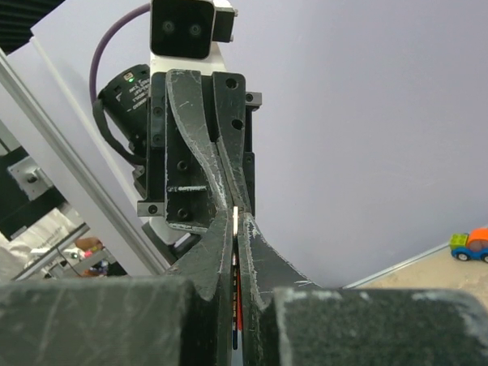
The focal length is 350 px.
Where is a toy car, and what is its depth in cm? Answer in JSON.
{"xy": [481, 244], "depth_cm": 71.6}
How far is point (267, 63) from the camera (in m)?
0.729
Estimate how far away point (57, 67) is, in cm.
78.5
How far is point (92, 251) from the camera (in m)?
1.222
